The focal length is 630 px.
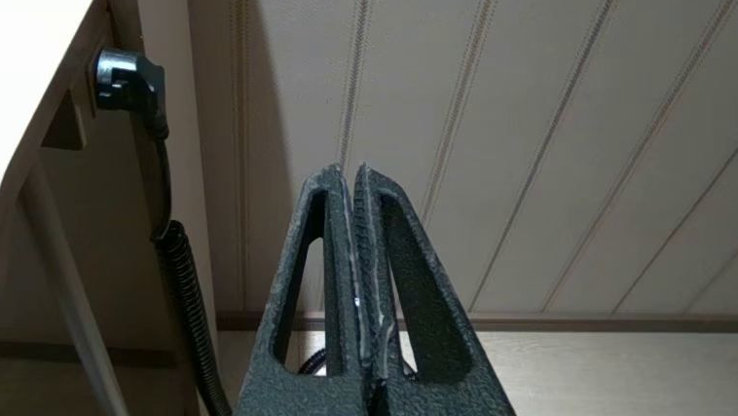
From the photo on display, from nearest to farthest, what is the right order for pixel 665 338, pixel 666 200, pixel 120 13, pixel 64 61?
pixel 64 61 < pixel 120 13 < pixel 666 200 < pixel 665 338

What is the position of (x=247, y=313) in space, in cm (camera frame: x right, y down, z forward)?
(-23.2, 19.6, 116.6)

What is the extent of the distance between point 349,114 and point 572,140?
31.3 cm

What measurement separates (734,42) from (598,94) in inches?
6.17

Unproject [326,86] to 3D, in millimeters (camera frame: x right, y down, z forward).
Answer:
(-56, -153, 784)

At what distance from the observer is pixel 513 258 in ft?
3.606

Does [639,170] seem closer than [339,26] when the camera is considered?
No

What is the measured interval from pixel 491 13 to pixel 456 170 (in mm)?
252

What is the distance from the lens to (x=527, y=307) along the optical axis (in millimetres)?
1226

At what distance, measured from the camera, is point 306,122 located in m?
0.824

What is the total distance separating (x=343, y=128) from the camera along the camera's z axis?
840mm

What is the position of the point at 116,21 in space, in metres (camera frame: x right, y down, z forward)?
(-0.168, -0.124, 0.399)

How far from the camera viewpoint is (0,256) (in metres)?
0.256

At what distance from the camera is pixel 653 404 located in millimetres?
1155

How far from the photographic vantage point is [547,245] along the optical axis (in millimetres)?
1082

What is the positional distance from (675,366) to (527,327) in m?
0.263

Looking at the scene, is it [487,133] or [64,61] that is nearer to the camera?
[64,61]

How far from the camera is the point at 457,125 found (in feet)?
2.808

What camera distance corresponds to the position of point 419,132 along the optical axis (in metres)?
0.858

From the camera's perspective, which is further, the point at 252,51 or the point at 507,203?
the point at 507,203

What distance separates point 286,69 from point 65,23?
1.418 feet

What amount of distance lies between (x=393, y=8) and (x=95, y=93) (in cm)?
41.9

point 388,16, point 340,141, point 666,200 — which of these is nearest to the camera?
point 388,16
